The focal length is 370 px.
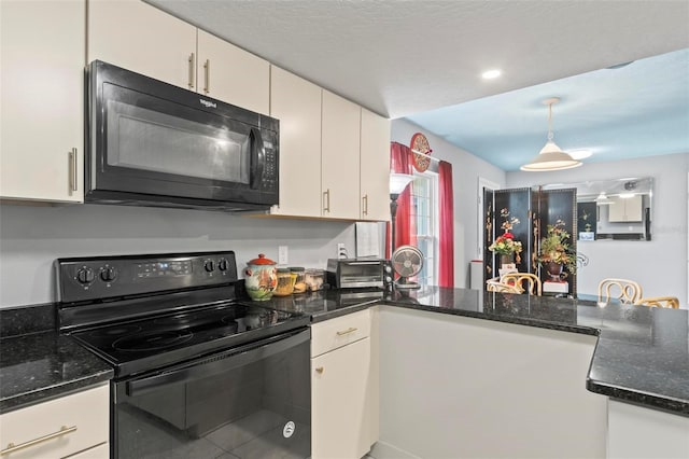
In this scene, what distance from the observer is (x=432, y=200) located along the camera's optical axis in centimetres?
444

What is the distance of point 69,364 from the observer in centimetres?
104

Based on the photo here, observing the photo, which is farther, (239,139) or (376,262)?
(376,262)

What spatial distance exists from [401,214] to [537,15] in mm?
2314

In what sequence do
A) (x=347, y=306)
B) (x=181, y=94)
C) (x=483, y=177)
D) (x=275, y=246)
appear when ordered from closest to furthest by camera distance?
(x=181, y=94), (x=347, y=306), (x=275, y=246), (x=483, y=177)

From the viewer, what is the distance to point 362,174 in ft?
7.97

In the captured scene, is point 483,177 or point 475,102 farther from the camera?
point 483,177

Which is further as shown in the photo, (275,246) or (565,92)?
(565,92)

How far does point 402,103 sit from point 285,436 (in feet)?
6.59

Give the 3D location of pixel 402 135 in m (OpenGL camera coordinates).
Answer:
(0.58, 0.95, -3.77)

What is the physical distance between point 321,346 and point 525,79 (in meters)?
1.81

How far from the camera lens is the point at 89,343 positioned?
1.24 meters

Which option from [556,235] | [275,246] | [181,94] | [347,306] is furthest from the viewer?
[556,235]

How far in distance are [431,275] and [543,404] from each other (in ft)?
9.35

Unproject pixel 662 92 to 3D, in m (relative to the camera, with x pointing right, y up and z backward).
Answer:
(2.71, 1.17, -3.18)

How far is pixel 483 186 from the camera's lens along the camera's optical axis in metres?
5.91

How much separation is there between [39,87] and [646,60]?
3.46m

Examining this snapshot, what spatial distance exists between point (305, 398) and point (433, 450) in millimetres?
785

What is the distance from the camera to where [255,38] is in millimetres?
1670

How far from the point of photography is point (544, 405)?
5.09ft

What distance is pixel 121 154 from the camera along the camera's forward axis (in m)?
1.27

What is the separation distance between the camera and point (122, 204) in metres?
1.45

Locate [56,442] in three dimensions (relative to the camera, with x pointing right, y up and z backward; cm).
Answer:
(-70, -52, -91)
